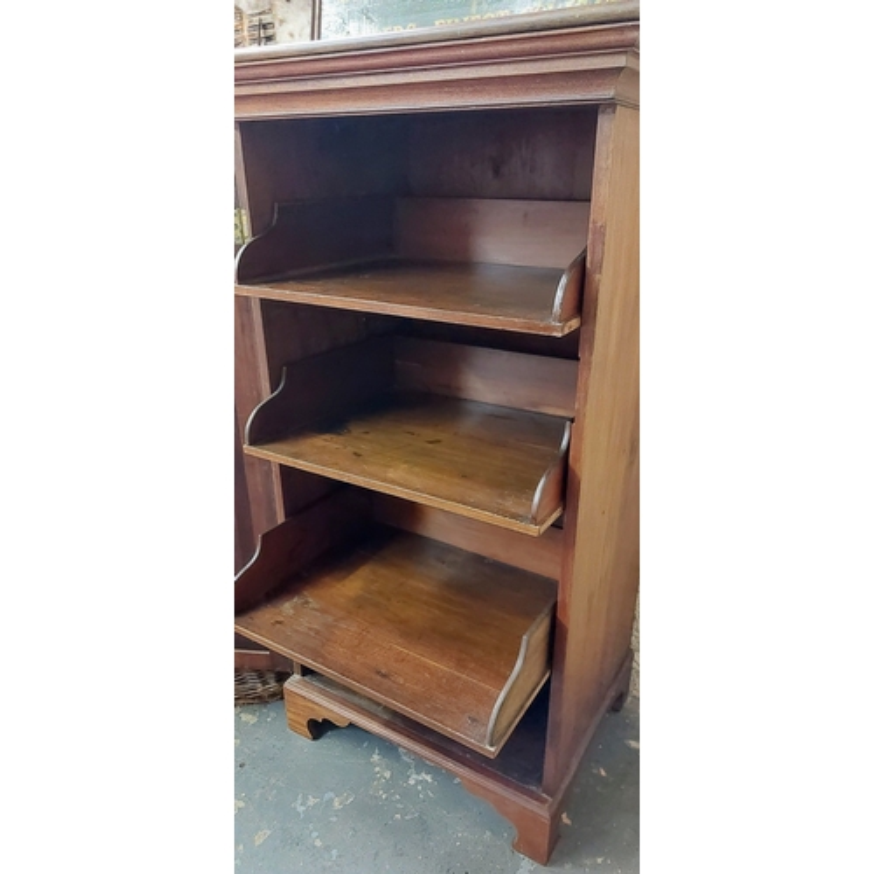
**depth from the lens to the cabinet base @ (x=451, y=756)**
1665 millimetres

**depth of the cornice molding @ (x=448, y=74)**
1251 millimetres

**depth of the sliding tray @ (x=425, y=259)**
1733 millimetres

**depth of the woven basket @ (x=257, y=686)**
1962 millimetres

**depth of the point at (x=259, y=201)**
1547 millimetres

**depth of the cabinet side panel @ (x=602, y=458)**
1470 millimetres

